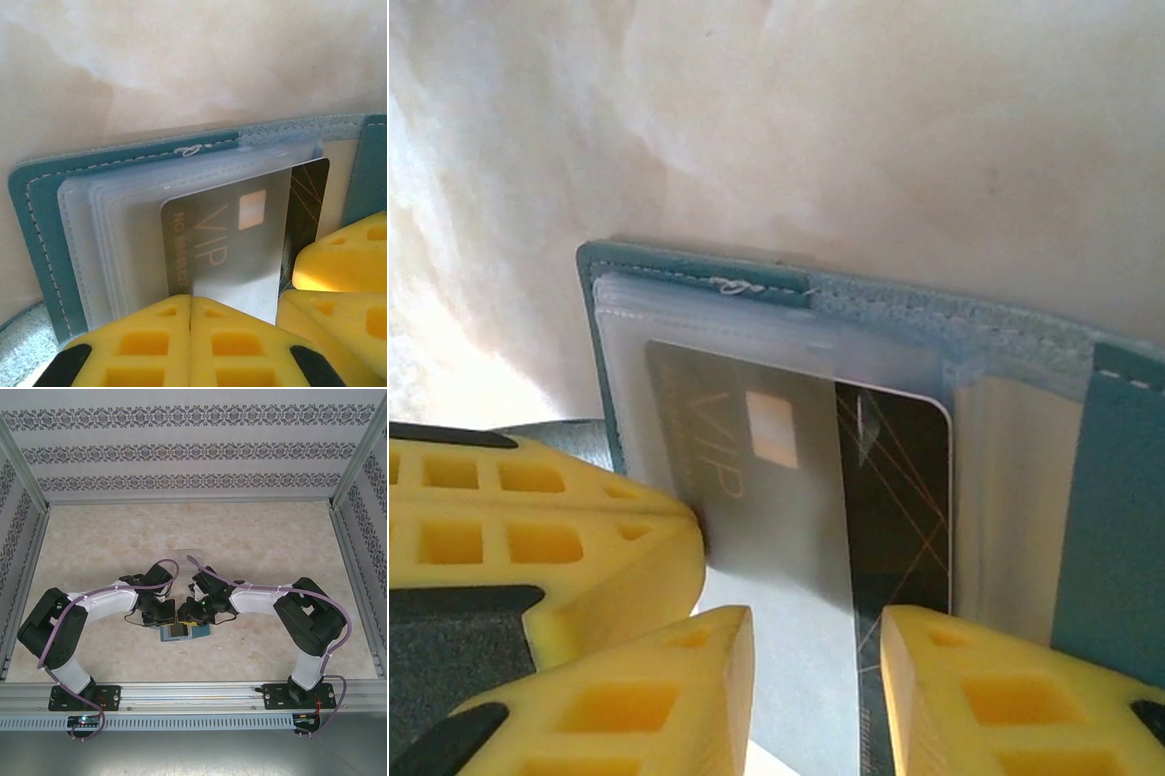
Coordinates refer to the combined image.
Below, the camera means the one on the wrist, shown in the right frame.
In the gripper's forward direction, the gap from the tips to the credit card near (771, 470) measures 16 millimetres.
The horizontal and vertical correction to target the credit card near (771, 470) is 8 millimetres to the left and 19 millimetres up.
